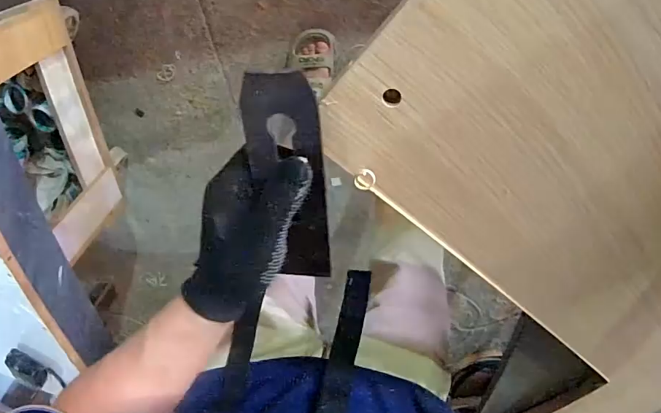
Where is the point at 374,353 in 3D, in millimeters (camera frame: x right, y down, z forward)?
(59, 181, 535)

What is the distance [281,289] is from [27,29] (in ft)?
2.484

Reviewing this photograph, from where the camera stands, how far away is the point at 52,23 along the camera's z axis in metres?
0.810

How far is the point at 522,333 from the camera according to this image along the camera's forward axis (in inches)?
17.07

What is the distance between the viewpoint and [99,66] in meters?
1.114

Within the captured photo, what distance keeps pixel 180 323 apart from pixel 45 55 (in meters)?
0.847

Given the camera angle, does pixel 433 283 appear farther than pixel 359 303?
Yes

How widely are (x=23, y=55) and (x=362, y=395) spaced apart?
0.922 metres

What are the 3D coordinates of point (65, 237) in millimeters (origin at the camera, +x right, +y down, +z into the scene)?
(-617, 88, 929)

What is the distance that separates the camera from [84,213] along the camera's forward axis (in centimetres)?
98.8

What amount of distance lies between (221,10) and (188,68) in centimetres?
18.8

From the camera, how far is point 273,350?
21.45 inches

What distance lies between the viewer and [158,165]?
130.4 centimetres

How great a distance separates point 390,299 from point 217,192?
1.234 ft

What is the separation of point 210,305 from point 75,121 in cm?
88.3

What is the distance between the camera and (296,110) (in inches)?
10.67

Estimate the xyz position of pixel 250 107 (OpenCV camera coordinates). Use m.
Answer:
(-0.050, -0.062, 0.277)

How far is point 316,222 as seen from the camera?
0.326 meters

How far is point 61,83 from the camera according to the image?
0.903 meters
